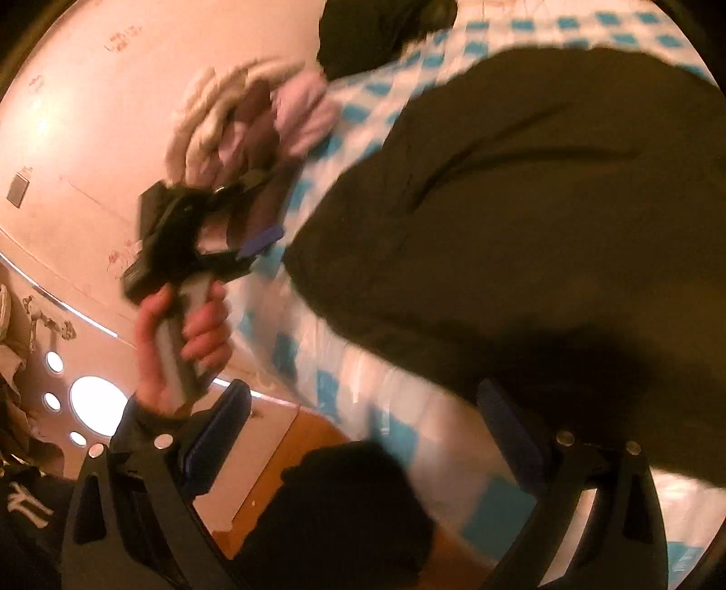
For this image, determine the depth of the point at (328, 99). Round it. Reply in plain English. Answer: Estimated at 14 in.
What's the distance to the point at (154, 376) from the camera position? Round it. Reply in plain English. Answer: Roughly 8 in.
How far do you reckon the point at (173, 449) is from the point at (141, 327)? Round it. Reply in plain English. Answer: My estimate is 8 in.
i need the depth for the point at (194, 290)
Round it. Reply in plain English. Answer: I'd say 9 in.
